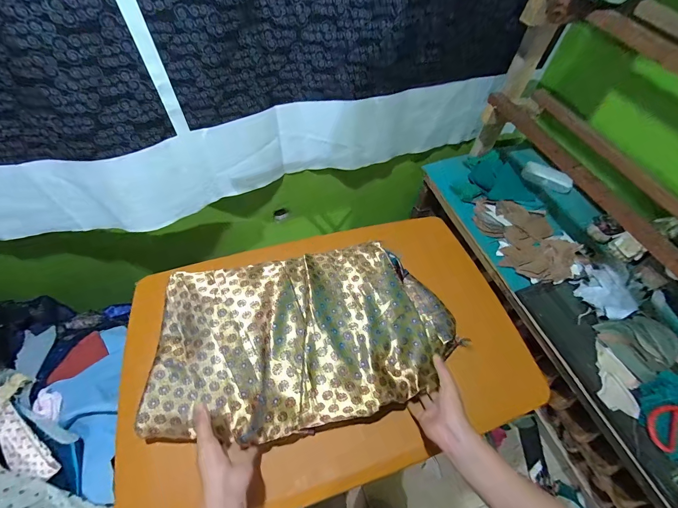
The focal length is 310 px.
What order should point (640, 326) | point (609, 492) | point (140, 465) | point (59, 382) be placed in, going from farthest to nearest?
point (609, 492)
point (640, 326)
point (59, 382)
point (140, 465)

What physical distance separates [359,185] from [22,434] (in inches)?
41.77

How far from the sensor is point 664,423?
2.028 ft

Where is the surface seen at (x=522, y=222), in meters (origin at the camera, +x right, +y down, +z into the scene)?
(0.549, -0.094, 0.921)

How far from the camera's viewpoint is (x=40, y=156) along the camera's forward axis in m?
0.625

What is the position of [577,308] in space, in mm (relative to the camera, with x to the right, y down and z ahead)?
(597, 136, 770)

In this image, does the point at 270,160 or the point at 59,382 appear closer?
the point at 59,382

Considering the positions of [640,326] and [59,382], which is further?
[640,326]

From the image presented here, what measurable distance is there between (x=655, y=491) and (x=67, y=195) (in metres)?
1.370

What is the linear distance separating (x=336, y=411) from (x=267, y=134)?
0.695 m

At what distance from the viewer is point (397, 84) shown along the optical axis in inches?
32.23

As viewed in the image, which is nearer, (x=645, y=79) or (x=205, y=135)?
(x=205, y=135)

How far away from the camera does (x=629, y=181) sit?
2.530 ft

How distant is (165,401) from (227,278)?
8.53 inches

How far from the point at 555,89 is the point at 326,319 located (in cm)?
117.1

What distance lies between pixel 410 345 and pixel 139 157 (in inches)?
27.70

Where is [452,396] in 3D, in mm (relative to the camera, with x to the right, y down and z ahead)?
(163, 206, 443)

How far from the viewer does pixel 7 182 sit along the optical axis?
0.676 meters

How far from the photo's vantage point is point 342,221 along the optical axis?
1242mm

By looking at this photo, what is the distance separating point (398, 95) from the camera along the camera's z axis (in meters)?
0.851

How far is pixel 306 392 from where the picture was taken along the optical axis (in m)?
0.462

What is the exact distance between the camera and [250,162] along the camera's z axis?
0.870m

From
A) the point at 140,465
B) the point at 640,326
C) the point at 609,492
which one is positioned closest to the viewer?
the point at 140,465
